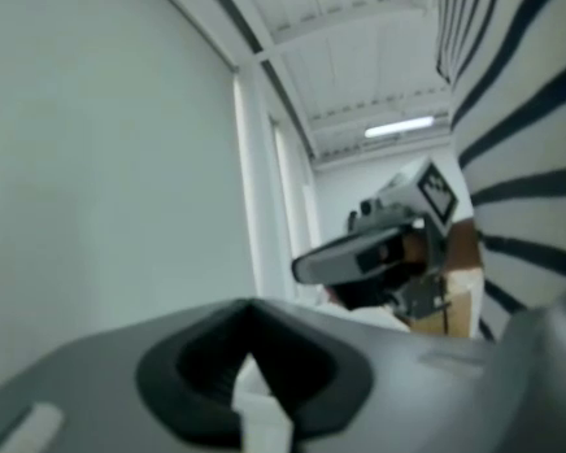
point (238, 188) distance from viewpoint: 113.9 cm
viewer distance to point (226, 73): 119.7 cm
line length point (226, 73) to point (231, 110): 37.6 cm
point (279, 165) distance from viewpoint: 229.1 cm
measured distance point (227, 201) to point (238, 188): 17.5 cm
